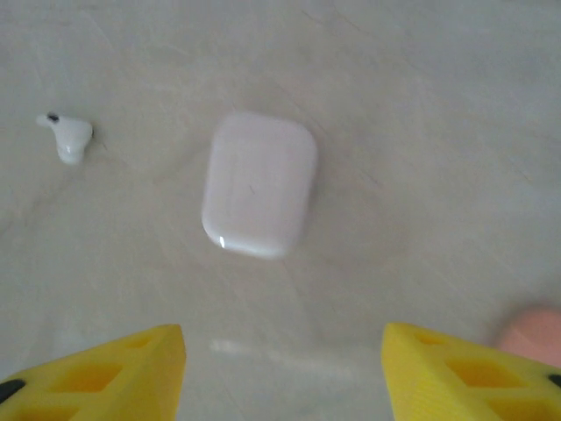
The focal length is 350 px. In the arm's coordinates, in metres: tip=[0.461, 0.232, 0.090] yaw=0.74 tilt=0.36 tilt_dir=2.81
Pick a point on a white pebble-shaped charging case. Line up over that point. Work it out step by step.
White pebble-shaped charging case: pixel (264, 157)
Where the gripper would land: (307, 263)
Error right in the image ≈ -0.016 m
Error up in the image ≈ 0.050 m
Image right, in the arm's axes = (cos(yaw), sin(yaw)) = (cos(0.74), sin(0.74)) = (0.738, 0.674)
Image up, in the arm's axes = (-sin(yaw), cos(yaw)) = (-0.674, 0.738)
Move = error right × image right + error up × image up = -0.016 × (0.738, 0.674) + 0.050 × (-0.674, 0.738) = (-0.046, 0.026) m
Goal = tip + move = (0.461, 0.232) + (-0.046, 0.026) = (0.415, 0.258) m
Length of the move = √((-0.046)² + 0.026²) = 0.053 m
Lined up before moving (within 0.02 m)? 0.053 ≥ 0.02, so no
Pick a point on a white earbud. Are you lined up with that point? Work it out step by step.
White earbud: pixel (73, 132)
Where the gripper would land: (307, 263)
Error right in the image ≈ -0.111 m
Error up in the image ≈ 0.064 m
Image right, in the arm's axes = (cos(yaw), sin(yaw)) = (cos(0.74), sin(0.74)) = (0.738, 0.674)
Image up, in the arm's axes = (-sin(yaw), cos(yaw)) = (-0.674, 0.738)
Move = error right × image right + error up × image up = -0.111 × (0.738, 0.674) + 0.064 × (-0.674, 0.738) = (-0.125, -0.028) m
Goal = tip + move = (0.461, 0.232) + (-0.125, -0.028) = (0.336, 0.204) m
Length of the move = √((-0.125)² + (-0.028)²) = 0.128 m
Lined up (within 0.02 m)? 0.128 ≥ 0.02, so no
